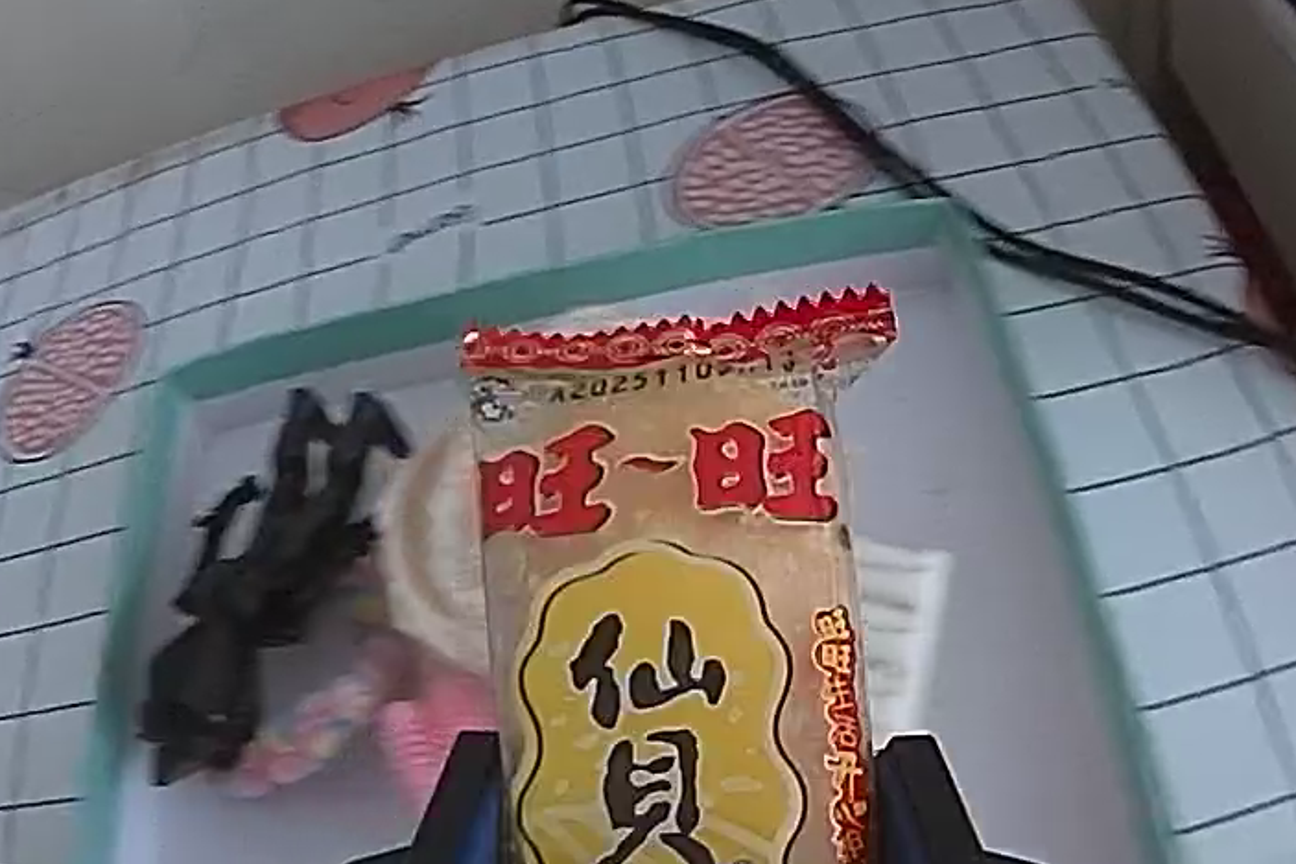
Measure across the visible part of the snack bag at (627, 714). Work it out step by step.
Actual size ≈ 3.6 cm
Edge pixels: (500, 718), (861, 709)
Apparent size = √((861 - 500)² + (718 - 709)²) = 361 px
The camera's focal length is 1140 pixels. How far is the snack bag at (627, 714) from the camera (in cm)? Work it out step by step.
Distance from the camera = focal length · actual size / apparent size = 1140 · 3.6 / 361 = 11.4 cm
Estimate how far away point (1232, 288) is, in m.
0.286
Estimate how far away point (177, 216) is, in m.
0.403
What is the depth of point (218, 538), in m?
0.271
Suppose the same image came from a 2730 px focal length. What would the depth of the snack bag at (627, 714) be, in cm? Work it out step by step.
Distance from the camera = focal length · actual size / apparent size = 2730 · 3.6 / 361 = 27.2 cm
